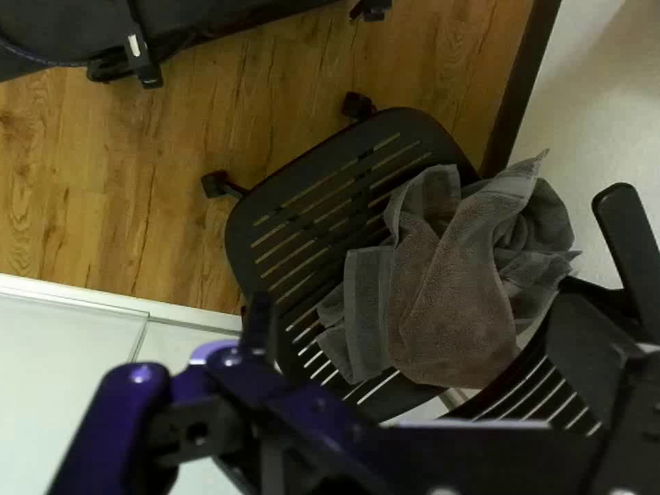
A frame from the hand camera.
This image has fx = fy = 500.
Measured from the camera, the surface at 150,354 is 1.2 m away.
The distance from the camera to the surface at 536,107 is 1.2 m.
The surface at 5,202 is more remote from the camera than the surface at 205,402 by 1.1 m.
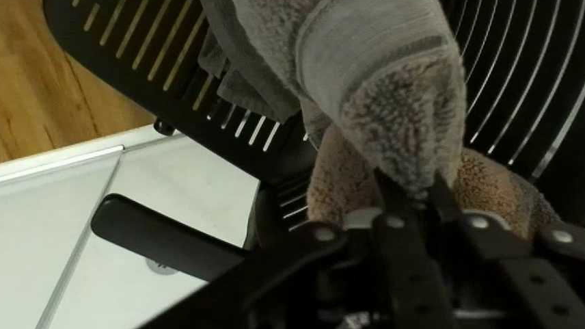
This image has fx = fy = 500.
Measured from the camera, the surface at 20,42 is 1.2 m away.
The distance from the camera to the surface at 123,164 is 1.3 m.
The surface at 131,138 is more remote from the camera than the surface at 133,28 by 0.6 m.
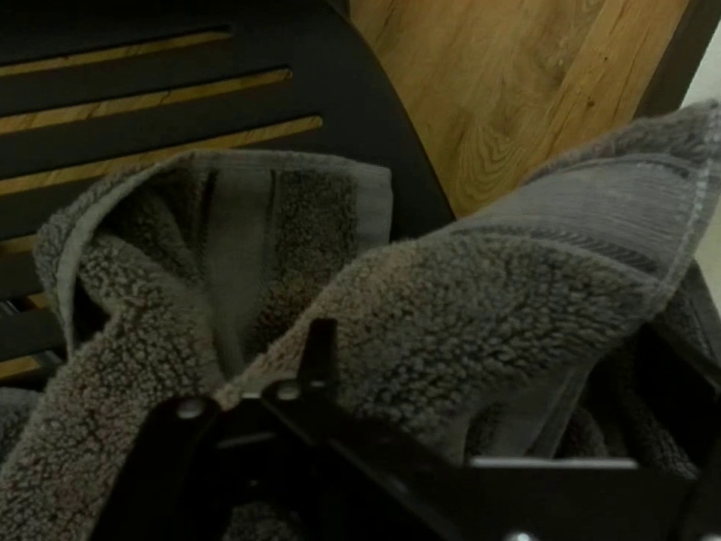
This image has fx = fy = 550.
Measured from the camera, the surface at 99,263 is 0.2 m away.
The distance from the camera to the surface at 149,241 is 0.2 m.
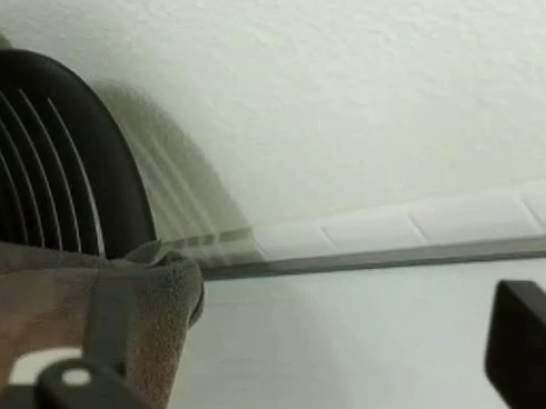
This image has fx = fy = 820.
Measured from the camera, the surface at 178,12 is 0.8 m away.
The distance from the camera to the surface at 168,376 is 0.7 m.
